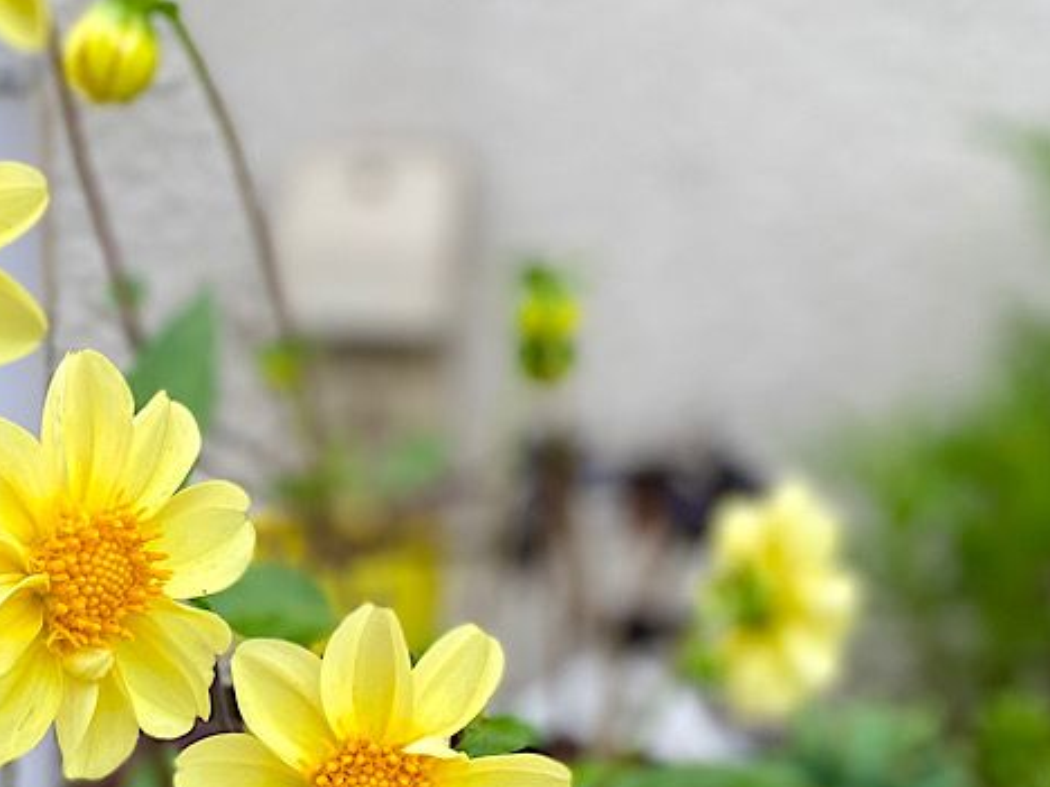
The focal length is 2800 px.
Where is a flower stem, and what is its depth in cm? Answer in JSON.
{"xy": [97, 207], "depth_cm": 60.3}
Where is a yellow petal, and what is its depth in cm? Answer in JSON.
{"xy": [88, 427], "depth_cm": 49.6}
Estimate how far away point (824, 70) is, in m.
1.45
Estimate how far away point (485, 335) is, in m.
1.71
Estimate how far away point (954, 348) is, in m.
1.45
